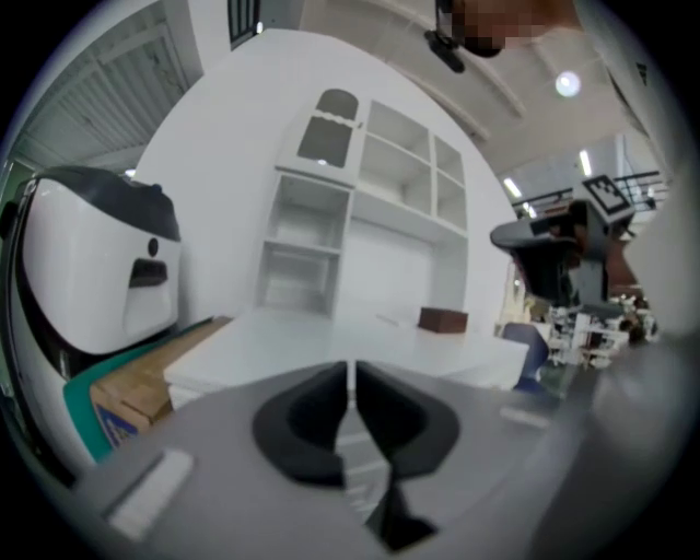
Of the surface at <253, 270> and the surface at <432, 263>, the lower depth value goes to the surface at <253, 270>.
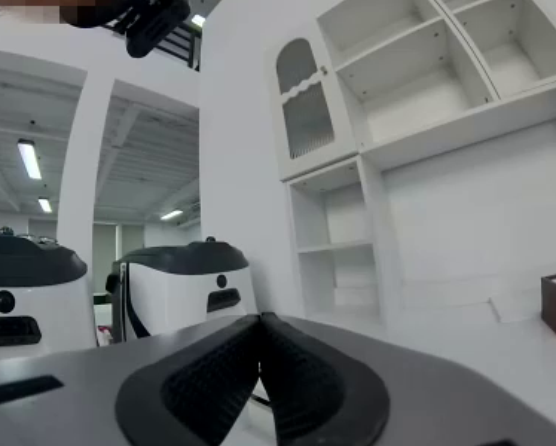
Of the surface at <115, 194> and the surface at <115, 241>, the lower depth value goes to the surface at <115, 194>.
